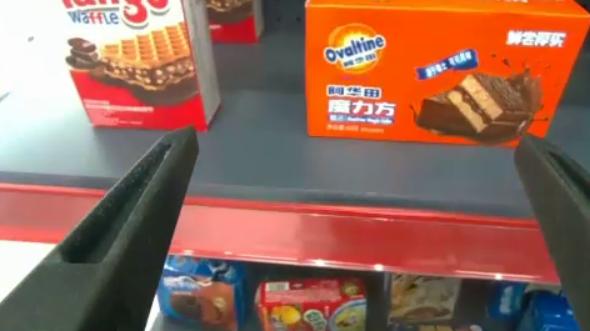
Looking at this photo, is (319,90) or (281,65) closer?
(319,90)

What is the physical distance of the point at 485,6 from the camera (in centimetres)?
23.7

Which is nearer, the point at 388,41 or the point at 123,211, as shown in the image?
the point at 123,211

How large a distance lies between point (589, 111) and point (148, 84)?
348 mm

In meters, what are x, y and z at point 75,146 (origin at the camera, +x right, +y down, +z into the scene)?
(-0.157, -0.013, 0.306)

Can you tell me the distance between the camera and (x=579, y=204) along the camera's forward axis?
0.090 metres

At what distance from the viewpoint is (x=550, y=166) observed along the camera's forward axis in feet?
0.336

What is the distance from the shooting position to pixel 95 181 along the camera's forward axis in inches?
11.01

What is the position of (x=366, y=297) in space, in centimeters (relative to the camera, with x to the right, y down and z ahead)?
(10.5, 19.5, 60.2)

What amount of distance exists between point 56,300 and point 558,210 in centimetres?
10.8

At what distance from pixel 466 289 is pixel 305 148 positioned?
1.533ft

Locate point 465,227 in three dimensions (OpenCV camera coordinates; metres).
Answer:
(0.101, 0.037, 0.240)

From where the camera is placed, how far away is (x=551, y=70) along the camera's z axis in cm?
24.9

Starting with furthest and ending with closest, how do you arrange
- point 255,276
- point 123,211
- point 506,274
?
point 255,276 → point 506,274 → point 123,211

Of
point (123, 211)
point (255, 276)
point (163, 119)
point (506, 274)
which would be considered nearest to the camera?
point (123, 211)

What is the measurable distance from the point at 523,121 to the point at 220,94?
24.0cm

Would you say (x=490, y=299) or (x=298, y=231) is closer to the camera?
(x=298, y=231)

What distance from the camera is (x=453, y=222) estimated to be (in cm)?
24.1

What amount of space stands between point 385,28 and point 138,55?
0.164 meters

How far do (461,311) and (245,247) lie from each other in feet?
1.558

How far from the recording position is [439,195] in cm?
25.2

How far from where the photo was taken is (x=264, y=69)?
39.9 cm

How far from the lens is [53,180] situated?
28.3 cm
